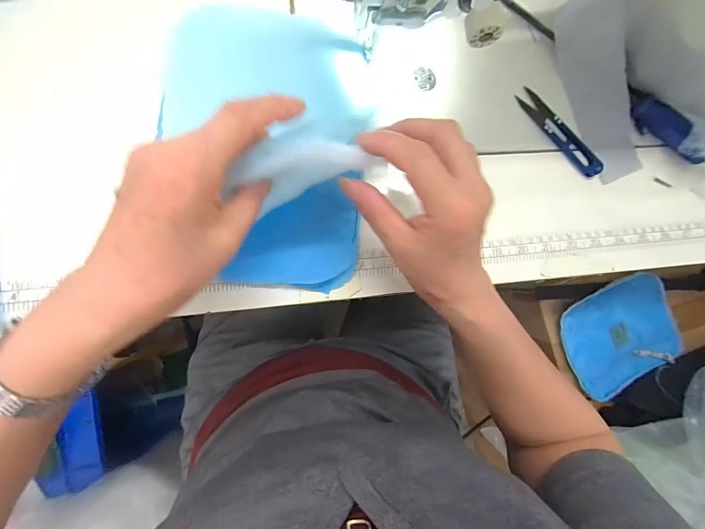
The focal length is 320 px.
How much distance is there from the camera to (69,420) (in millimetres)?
466

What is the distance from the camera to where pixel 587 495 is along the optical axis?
0.714 ft

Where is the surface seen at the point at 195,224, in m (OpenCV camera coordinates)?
(-0.072, -0.019, 0.149)

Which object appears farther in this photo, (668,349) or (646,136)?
(668,349)

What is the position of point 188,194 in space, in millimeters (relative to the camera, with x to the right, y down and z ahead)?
(-71, -30, 140)

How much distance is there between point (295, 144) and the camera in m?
0.171

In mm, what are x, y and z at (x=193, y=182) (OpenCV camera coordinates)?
(-69, -35, 140)

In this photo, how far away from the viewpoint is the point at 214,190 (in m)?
0.150

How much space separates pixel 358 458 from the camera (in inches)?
8.42

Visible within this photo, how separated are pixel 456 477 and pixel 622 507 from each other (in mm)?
108

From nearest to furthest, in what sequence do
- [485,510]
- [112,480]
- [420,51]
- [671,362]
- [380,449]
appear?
1. [485,510]
2. [380,449]
3. [420,51]
4. [112,480]
5. [671,362]

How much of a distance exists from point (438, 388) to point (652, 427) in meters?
0.405

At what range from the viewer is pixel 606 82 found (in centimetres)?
31.1

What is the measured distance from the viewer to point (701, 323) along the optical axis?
644 mm

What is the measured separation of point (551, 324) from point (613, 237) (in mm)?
291

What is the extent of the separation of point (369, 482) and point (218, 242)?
0.169 m

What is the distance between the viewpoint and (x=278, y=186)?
0.706 feet

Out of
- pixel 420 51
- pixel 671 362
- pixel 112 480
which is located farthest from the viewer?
pixel 671 362

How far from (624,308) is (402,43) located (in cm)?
59.2

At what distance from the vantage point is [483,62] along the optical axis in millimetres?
307

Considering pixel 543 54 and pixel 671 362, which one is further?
pixel 671 362

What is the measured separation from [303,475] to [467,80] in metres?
0.352

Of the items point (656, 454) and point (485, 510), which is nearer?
point (485, 510)
